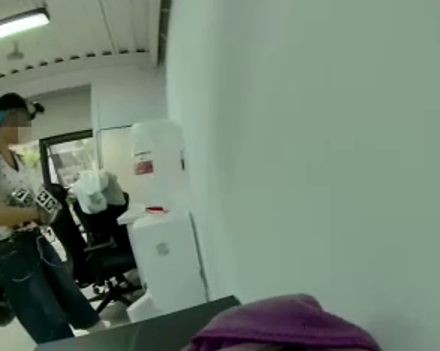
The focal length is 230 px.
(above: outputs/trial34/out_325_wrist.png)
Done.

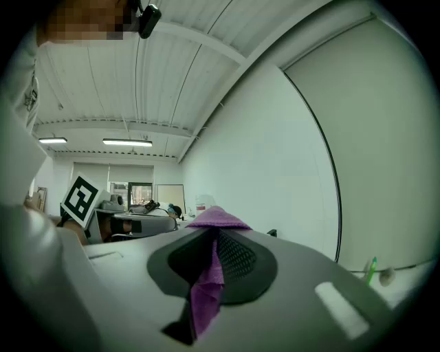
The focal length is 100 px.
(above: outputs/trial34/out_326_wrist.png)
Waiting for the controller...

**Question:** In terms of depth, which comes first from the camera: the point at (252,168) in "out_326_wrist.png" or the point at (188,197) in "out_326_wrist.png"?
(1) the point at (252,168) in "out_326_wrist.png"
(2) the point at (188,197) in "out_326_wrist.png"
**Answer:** 1

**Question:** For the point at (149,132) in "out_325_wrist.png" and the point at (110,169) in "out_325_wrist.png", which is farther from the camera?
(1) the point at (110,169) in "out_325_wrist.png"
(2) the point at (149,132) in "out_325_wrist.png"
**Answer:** 1

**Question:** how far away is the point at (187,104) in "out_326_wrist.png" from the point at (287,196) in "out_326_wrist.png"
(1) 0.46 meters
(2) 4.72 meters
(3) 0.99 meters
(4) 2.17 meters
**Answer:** 4

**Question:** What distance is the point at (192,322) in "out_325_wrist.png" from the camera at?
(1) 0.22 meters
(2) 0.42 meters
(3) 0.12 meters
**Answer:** 2

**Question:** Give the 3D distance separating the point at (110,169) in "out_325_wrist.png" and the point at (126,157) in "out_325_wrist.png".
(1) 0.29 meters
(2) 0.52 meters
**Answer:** 1

